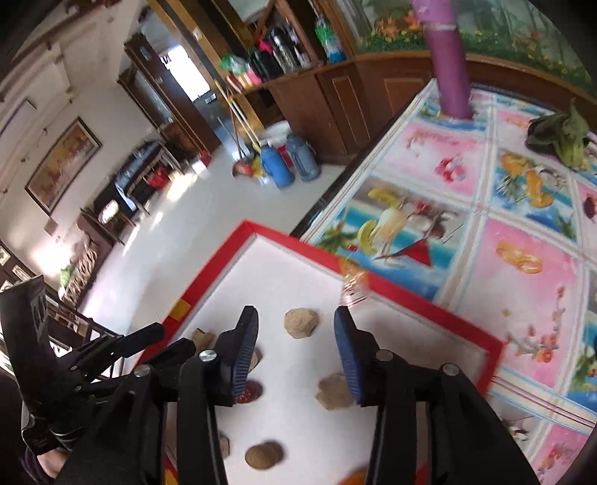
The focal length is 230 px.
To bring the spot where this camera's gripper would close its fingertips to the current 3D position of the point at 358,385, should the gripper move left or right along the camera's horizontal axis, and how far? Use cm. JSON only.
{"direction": "right", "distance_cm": 2.1}

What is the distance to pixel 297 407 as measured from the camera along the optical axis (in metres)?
0.140

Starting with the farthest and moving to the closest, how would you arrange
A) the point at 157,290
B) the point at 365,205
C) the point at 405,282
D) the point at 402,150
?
the point at 157,290
the point at 402,150
the point at 365,205
the point at 405,282

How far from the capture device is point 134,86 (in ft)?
8.594

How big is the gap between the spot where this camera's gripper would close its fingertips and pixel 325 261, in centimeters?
6.9

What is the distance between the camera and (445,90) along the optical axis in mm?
239

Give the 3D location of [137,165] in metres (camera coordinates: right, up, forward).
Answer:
(-2.289, 1.262, 2.565)

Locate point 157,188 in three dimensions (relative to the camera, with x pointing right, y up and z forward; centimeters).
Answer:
(-243.5, 113.5, 342.1)

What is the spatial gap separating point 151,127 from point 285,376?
16.858 ft

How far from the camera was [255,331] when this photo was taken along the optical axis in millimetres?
108

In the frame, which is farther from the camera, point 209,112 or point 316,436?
point 209,112

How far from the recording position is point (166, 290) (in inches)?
63.79

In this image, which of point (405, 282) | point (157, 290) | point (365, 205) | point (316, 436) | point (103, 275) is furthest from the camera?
point (103, 275)

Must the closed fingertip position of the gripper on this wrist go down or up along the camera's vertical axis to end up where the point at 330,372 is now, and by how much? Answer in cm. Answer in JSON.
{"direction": "down", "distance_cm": 5.0}

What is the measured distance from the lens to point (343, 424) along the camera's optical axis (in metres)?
0.121

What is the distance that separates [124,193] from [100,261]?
147.1cm

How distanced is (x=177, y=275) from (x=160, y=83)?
109.25 inches

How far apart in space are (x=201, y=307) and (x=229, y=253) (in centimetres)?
6.8

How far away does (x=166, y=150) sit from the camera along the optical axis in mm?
2774

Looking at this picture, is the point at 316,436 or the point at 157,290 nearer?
the point at 316,436

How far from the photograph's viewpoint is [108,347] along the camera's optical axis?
142mm

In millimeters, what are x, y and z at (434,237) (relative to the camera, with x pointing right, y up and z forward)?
(128, 14, 185)

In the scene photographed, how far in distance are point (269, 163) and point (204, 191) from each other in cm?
120.4

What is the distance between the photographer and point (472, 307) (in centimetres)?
13.7

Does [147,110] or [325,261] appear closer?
[325,261]

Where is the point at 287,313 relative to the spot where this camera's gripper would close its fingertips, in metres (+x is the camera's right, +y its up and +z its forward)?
(-0.008, -0.011, 0.046)

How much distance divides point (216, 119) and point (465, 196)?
476.0 cm
